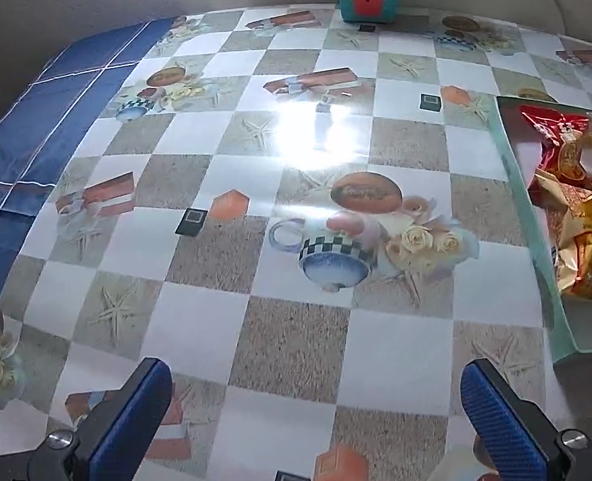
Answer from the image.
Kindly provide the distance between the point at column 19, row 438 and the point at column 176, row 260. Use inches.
approximately 7.8 inches
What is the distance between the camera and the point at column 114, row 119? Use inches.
approximately 14.8 inches
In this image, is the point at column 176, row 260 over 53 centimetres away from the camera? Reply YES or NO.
NO
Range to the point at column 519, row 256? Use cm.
approximately 23.1 centimetres
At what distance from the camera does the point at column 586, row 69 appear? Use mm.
approximately 348 millimetres
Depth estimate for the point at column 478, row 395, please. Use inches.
approximately 3.7 inches
